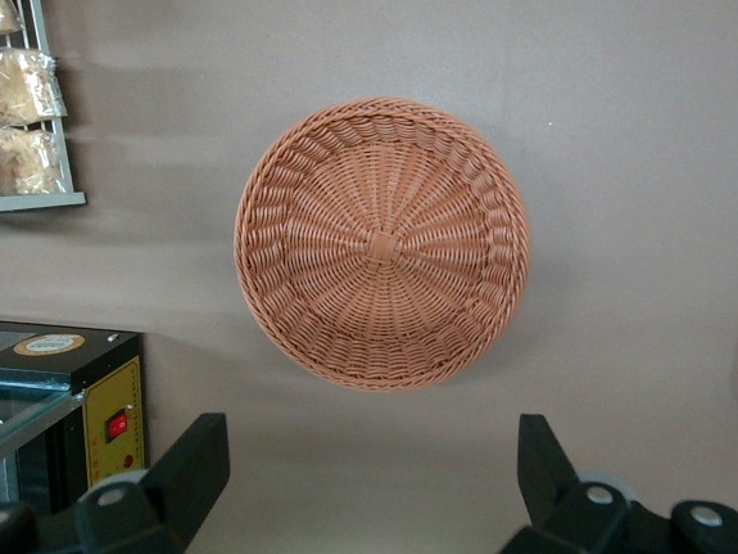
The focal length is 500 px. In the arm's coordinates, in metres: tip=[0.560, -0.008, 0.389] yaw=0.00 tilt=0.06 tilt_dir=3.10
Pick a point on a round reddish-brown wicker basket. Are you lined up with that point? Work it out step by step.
Round reddish-brown wicker basket: at (380, 237)
Where the gripper would land: (420, 254)
Error right in the picture: about -0.043 m
Error up in the picture: about 0.019 m
Picture right, in the arm's axes = (cos(yaw), sin(yaw)) = (cos(0.00), sin(0.00)) = (1.000, 0.000)
Picture up, in the arm's axes = (-sin(yaw), cos(yaw)) = (0.000, 1.000)
Move = error right * picture right + error up * picture up = -0.043 * (1.000, 0.000) + 0.019 * (0.000, 1.000) = (-0.043, 0.019) m
Target = tip + move = (0.560, -0.008) + (-0.043, 0.019) = (0.517, 0.011) m
Length of the move = sqrt((-0.043)^2 + 0.019^2) = 0.047 m
Lined up (within 0.02 m)? 0.047 >= 0.02, so no
